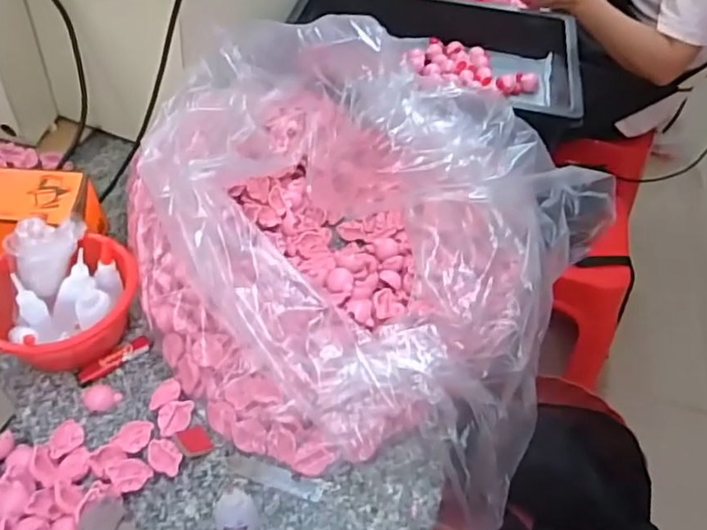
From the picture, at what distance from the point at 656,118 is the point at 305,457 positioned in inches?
44.81

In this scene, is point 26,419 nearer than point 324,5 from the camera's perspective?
Yes

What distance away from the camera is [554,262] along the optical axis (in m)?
0.76

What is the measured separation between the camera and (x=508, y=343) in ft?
2.00

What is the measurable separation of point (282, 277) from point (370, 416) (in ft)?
0.52

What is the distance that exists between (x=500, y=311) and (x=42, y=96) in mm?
670

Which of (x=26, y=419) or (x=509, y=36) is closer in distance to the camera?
(x=26, y=419)

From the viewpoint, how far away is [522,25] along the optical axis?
1.05m

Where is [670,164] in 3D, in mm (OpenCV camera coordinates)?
(1083, -342, 2060)

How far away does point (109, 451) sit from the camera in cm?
54.8

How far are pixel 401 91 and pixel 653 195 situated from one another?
1.45m

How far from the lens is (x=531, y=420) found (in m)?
0.69

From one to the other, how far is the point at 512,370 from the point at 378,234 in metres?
0.24

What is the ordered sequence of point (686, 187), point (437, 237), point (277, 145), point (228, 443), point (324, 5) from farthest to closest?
point (686, 187) → point (324, 5) → point (277, 145) → point (437, 237) → point (228, 443)

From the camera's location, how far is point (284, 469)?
0.56 m

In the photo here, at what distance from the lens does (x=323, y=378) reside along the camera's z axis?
0.56 m

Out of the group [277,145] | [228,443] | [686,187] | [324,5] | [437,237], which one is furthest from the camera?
[686,187]

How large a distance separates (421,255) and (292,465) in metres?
0.25

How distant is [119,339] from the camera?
0.63 m

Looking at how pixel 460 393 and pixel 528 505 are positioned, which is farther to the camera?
pixel 528 505

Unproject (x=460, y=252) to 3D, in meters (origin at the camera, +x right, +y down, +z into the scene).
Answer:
(0.115, -0.013, 0.650)

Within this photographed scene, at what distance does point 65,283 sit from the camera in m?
0.60

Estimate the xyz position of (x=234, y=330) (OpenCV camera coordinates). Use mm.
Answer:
(-115, 63, 592)
